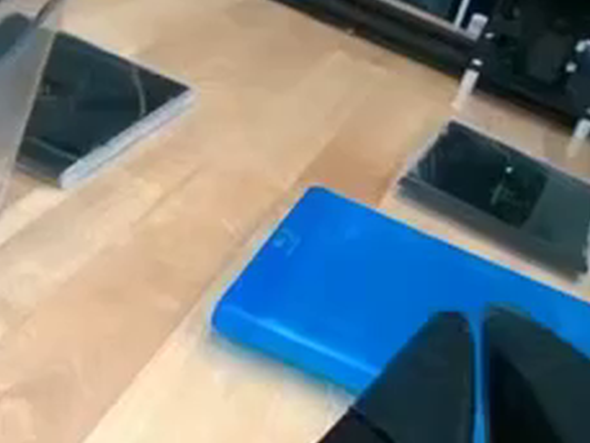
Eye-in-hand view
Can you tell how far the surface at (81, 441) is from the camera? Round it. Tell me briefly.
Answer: The distance between the lens and the surface at (81, 441) is 11 in.
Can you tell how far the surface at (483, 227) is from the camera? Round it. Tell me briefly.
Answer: The distance between the lens and the surface at (483, 227) is 20 in.
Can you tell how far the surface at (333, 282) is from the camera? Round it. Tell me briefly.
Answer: The distance between the lens and the surface at (333, 282) is 15 in.
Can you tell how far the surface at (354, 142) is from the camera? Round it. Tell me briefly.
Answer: The distance between the lens and the surface at (354, 142) is 22 in.
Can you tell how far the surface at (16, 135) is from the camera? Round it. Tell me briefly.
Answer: The distance between the lens and the surface at (16, 135) is 14 in.
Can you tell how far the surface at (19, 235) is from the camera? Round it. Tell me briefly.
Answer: The distance between the lens and the surface at (19, 235) is 14 in.
